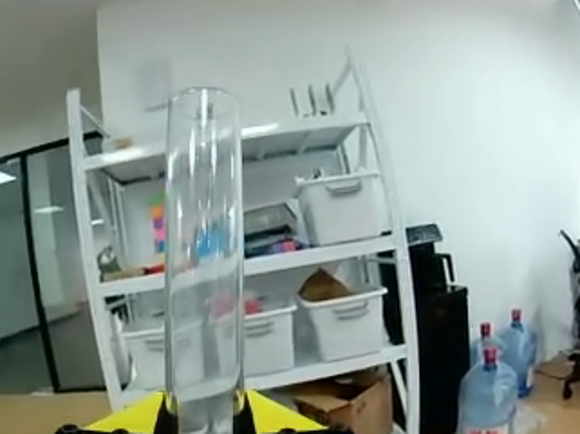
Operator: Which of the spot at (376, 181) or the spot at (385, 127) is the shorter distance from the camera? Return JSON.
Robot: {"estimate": "spot at (376, 181)"}
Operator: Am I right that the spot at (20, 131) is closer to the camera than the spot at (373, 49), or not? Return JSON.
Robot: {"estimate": false}
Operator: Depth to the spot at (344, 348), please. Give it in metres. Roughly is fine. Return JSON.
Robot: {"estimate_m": 1.3}
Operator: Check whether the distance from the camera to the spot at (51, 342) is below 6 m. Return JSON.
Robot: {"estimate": true}
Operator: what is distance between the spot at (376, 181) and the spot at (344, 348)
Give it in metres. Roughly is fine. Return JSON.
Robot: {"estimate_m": 0.6}
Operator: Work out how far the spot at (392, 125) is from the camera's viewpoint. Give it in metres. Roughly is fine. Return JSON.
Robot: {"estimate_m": 2.0}
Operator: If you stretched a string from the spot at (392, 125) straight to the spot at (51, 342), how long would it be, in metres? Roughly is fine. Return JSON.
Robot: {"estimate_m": 3.2}
